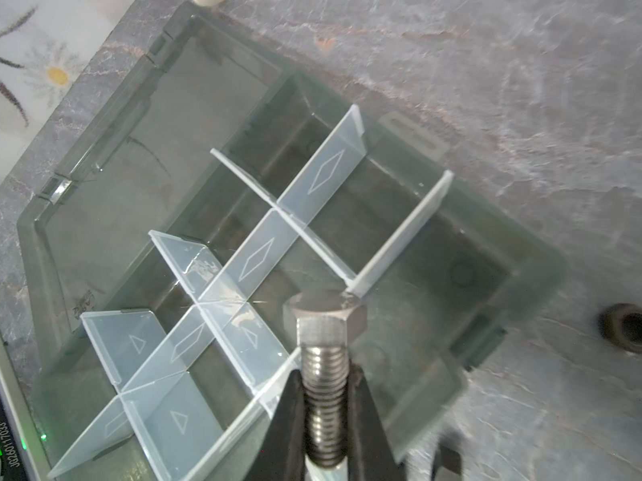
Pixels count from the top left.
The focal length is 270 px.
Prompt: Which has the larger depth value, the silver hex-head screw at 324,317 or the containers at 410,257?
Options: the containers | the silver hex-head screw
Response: the containers

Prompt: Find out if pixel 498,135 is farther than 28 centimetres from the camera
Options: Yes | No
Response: No

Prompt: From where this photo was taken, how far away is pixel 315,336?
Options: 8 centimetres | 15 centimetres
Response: 8 centimetres

